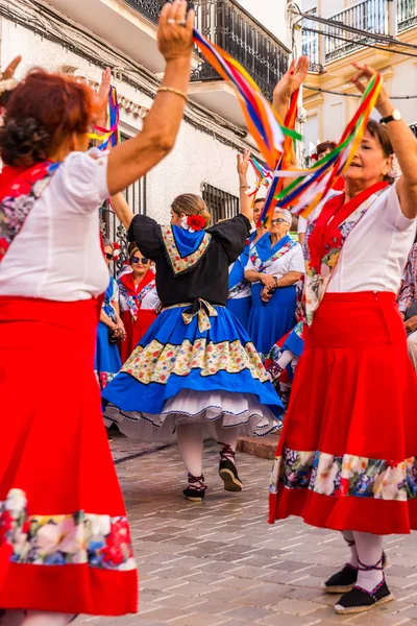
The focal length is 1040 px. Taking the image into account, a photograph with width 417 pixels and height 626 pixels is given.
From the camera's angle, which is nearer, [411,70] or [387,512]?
[387,512]

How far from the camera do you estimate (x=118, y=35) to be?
13016 mm

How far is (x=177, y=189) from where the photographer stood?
15.1 m

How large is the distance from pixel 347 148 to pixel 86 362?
1.42 meters

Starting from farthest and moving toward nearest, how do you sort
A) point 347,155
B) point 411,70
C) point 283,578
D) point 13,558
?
point 411,70 → point 283,578 → point 347,155 → point 13,558

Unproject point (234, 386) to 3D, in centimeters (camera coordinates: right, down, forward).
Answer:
(16, 47, 669)

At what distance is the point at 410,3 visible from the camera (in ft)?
101

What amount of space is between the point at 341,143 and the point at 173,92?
115cm

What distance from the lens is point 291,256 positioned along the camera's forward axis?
985 centimetres

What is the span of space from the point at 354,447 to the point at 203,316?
2845mm

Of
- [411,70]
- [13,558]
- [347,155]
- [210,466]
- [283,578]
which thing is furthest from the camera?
[411,70]

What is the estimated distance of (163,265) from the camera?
6879 millimetres

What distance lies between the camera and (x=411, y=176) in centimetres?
391

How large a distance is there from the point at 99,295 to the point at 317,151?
8.78ft

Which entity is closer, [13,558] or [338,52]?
[13,558]

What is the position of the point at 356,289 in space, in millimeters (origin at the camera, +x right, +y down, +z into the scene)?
(606, -96, 4281)

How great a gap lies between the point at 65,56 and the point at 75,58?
0.83 ft

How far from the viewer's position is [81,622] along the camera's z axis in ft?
13.2

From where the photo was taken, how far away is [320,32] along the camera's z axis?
19.7 m

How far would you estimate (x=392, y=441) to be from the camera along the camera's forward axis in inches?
164

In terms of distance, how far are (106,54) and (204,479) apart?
713cm

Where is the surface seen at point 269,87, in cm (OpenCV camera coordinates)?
(106, -393, 1814)

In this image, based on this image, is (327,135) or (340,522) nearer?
(340,522)
